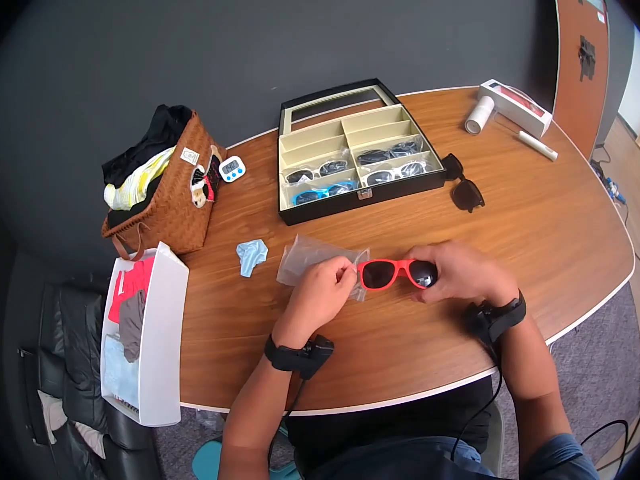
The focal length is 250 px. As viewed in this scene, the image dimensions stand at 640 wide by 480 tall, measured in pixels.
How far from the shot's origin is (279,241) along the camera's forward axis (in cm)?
48.9

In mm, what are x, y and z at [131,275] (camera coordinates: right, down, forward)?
(-458, 88, 466)

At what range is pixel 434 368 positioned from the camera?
12.01 inches

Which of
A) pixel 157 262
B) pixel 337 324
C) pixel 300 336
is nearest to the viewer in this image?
pixel 300 336

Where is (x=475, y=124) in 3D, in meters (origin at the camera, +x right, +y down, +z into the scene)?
(0.380, -0.283, 0.469)

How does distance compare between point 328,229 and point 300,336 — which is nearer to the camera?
point 300,336

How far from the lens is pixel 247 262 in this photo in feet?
1.560

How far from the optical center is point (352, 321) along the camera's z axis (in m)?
0.375

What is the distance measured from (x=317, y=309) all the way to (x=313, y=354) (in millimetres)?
69

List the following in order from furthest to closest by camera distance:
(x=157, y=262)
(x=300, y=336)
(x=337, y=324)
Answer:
(x=157, y=262) > (x=337, y=324) > (x=300, y=336)

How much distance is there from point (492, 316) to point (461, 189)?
0.887 ft

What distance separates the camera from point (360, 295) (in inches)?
15.50

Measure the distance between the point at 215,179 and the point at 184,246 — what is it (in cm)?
19.3

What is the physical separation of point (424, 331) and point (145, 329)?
1.622 ft

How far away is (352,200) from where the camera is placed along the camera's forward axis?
26.40 inches

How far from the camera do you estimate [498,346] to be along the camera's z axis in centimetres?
27.3

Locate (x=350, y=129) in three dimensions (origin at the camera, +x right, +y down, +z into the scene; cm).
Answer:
(7.5, -27.2, 56.1)

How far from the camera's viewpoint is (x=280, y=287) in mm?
446

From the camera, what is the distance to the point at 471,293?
0.857 feet

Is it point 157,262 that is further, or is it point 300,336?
point 157,262

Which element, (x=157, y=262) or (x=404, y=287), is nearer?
(x=404, y=287)

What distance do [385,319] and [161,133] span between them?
0.672 metres

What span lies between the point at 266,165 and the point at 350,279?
1.339 ft
